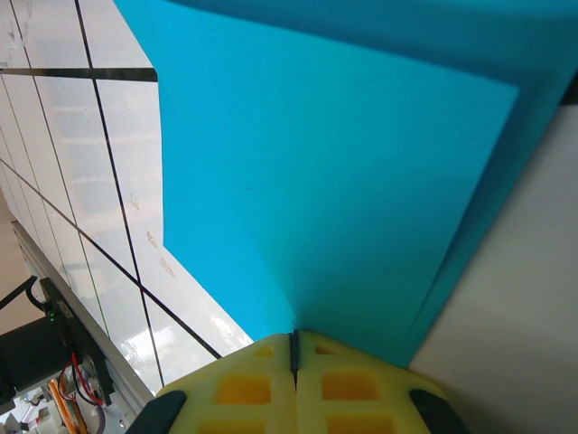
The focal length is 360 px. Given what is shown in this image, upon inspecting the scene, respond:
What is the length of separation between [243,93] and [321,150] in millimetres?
25

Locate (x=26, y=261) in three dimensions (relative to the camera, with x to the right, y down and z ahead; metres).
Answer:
(-0.437, 0.068, 0.589)

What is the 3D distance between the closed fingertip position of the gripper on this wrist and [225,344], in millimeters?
45

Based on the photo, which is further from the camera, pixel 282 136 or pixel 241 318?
pixel 241 318

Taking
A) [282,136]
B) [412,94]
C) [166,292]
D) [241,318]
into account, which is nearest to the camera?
[412,94]

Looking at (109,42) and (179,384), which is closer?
(179,384)

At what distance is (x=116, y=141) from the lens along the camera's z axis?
0.473 ft

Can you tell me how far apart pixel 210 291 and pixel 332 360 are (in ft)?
0.201

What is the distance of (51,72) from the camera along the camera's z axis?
177 millimetres

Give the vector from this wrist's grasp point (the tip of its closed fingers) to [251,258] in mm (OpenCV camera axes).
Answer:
(-12, -24, 6)

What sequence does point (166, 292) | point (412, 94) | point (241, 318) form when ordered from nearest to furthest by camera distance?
1. point (412, 94)
2. point (241, 318)
3. point (166, 292)

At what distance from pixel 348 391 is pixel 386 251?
30mm

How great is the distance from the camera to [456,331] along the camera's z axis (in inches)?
2.39

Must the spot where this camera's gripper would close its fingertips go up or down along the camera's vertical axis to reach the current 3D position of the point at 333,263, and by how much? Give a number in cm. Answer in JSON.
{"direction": "up", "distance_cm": 2.5}

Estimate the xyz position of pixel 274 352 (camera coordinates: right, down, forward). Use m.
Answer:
(-0.003, 0.029, 0.079)

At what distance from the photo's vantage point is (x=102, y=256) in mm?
219

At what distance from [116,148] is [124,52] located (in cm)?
4.3

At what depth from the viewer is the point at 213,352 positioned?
13.9cm

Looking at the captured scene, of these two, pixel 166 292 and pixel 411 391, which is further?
pixel 166 292

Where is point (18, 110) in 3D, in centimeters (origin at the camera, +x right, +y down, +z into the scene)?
(-20.2, -8.2, 26.4)

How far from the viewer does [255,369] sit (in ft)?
0.233

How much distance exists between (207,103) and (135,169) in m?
0.063

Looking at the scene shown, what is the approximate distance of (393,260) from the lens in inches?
2.54

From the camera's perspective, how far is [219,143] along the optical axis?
0.092m

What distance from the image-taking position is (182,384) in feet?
0.217

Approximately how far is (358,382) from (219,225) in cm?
5.8

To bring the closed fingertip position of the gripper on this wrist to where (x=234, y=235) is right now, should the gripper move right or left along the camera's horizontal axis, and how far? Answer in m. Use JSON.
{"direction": "left", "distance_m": 0.017}
